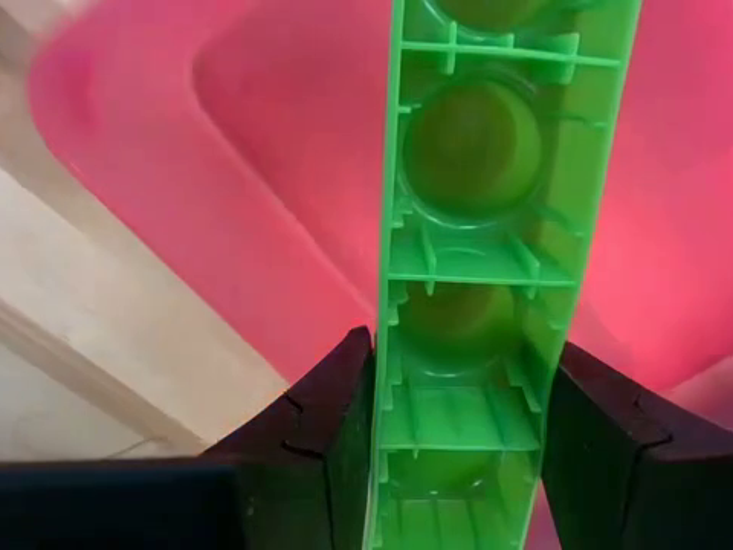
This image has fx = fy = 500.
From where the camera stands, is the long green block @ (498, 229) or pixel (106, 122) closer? That's the long green block @ (498, 229).
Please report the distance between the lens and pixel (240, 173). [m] Close to 0.181 metres.
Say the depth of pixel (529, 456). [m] Roughly 0.091 metres from the viewpoint.
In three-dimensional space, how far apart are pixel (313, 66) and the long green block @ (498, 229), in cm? roughly 10.2 centimetres
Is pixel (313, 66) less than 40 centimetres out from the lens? Yes
